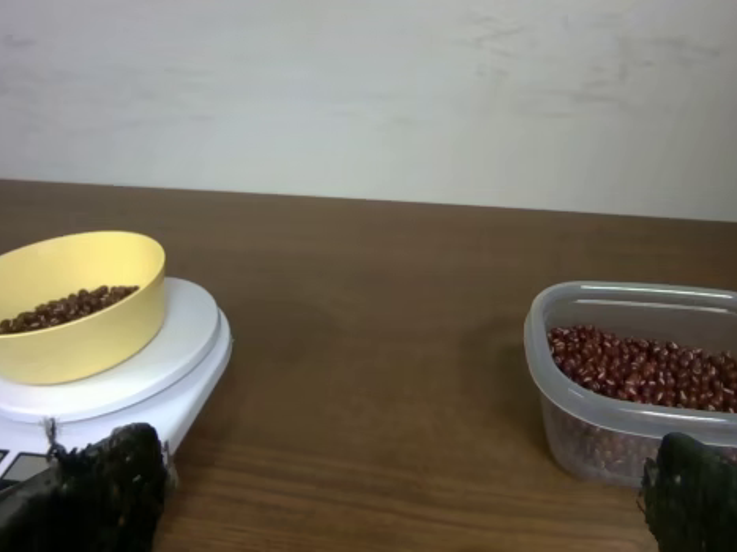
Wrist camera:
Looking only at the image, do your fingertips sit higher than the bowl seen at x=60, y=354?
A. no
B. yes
A
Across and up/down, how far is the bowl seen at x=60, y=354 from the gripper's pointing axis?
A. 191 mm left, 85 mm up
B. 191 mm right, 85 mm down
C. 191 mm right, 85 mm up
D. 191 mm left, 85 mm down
D
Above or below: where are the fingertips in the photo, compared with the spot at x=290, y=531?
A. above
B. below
A
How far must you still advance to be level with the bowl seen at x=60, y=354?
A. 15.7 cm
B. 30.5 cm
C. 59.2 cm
A
